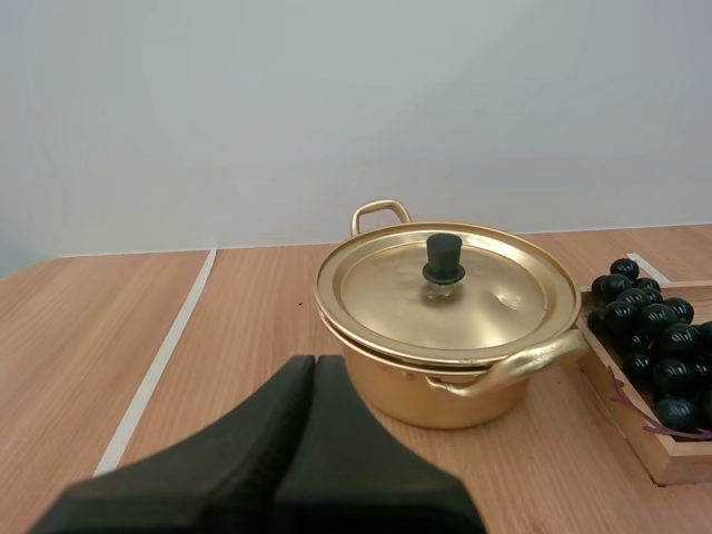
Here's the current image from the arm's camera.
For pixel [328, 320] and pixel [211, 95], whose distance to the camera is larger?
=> Pixel [211, 95]
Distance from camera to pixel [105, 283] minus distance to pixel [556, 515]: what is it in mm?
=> 222 millimetres
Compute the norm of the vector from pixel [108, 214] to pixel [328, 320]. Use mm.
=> 346 millimetres
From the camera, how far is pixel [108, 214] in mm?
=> 471 millimetres
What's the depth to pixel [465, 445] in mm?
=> 261 millimetres
